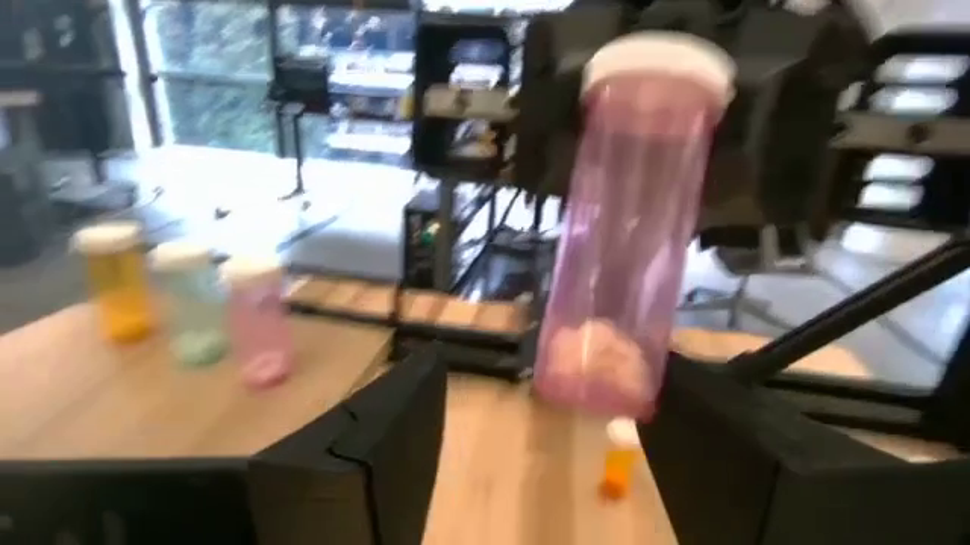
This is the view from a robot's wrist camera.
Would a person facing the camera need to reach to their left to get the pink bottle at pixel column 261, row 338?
no

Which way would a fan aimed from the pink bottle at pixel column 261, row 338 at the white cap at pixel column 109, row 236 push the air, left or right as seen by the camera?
left

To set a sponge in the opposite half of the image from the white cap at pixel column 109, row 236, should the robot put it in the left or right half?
right

